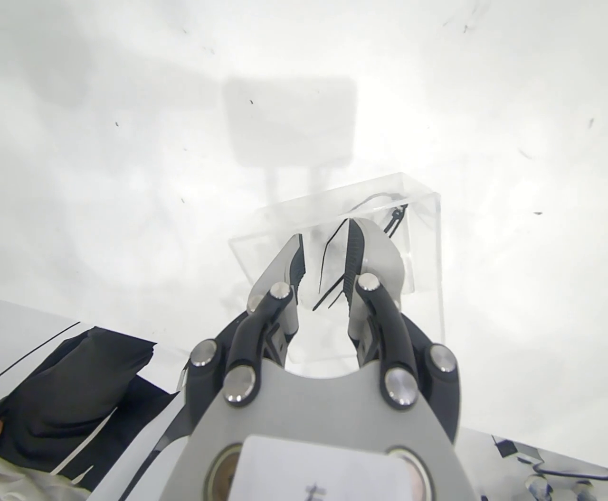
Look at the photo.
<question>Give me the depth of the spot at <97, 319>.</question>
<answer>approximately 189 mm</answer>
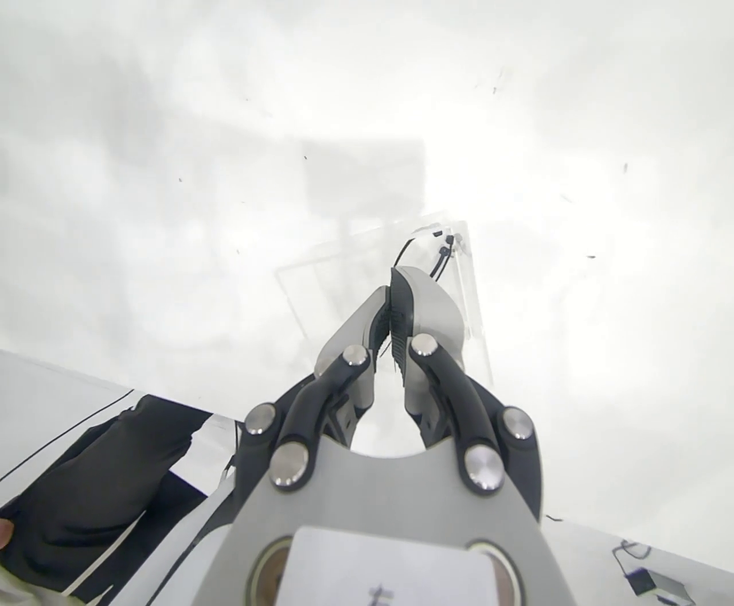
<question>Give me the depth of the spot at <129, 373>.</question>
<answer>approximately 211 mm</answer>
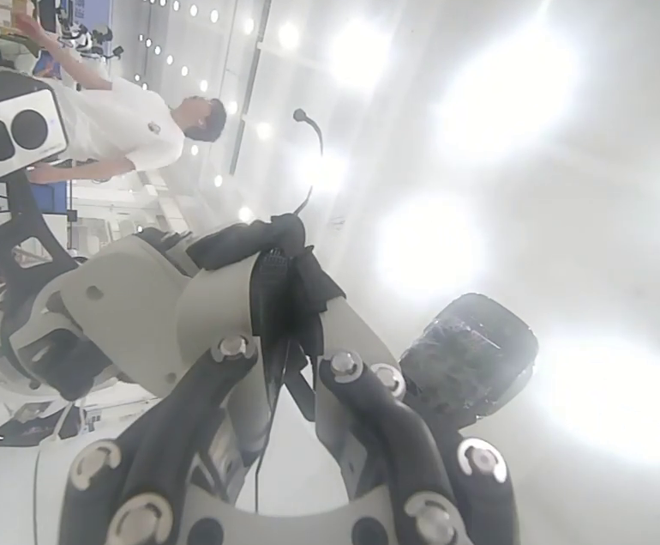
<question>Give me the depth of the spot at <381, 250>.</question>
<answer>approximately 3950 mm</answer>
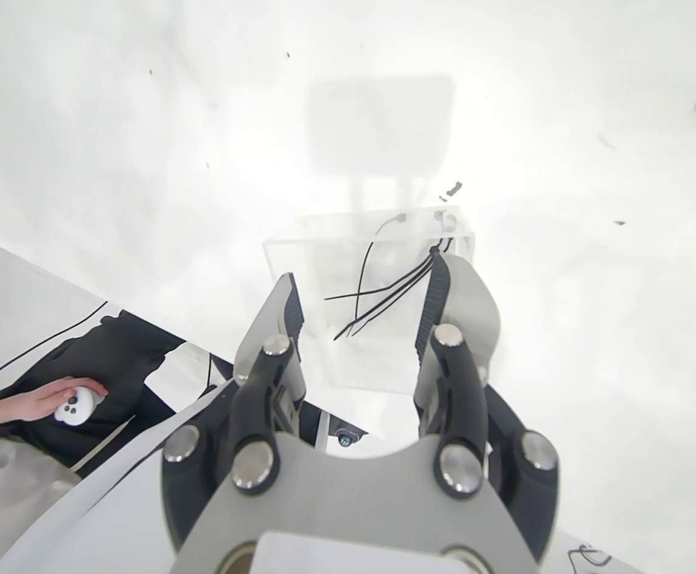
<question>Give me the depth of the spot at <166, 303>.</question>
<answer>approximately 226 mm</answer>
